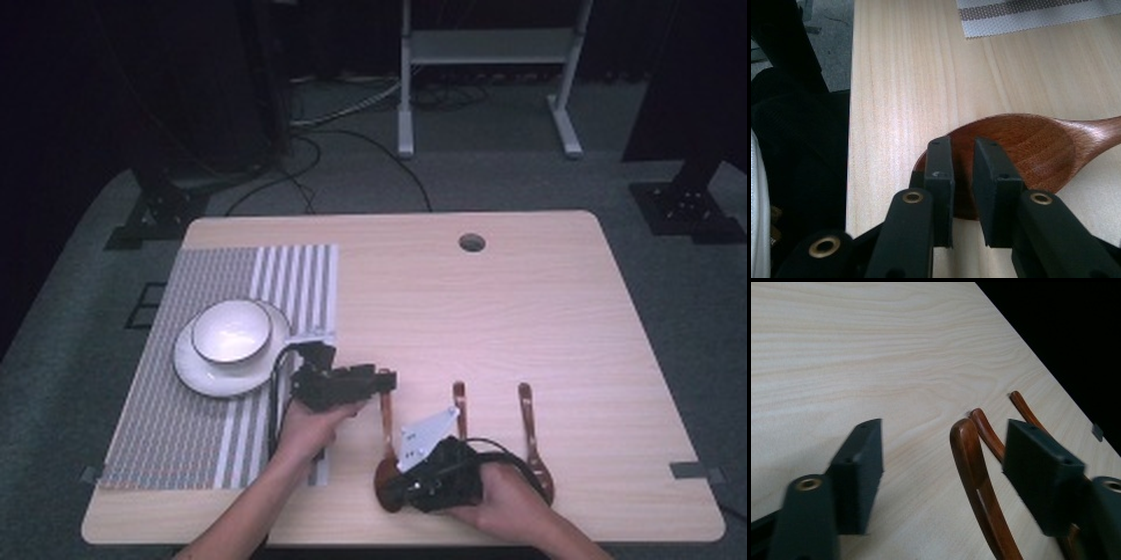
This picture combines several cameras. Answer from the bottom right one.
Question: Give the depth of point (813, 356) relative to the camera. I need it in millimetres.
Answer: 149 millimetres

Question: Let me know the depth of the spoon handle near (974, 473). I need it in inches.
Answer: 3.2 inches

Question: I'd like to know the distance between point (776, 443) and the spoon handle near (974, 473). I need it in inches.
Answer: 3.5 inches

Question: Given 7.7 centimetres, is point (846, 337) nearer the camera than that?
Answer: No

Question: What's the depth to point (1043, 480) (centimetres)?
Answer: 7.9 centimetres

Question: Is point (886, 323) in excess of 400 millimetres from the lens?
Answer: No

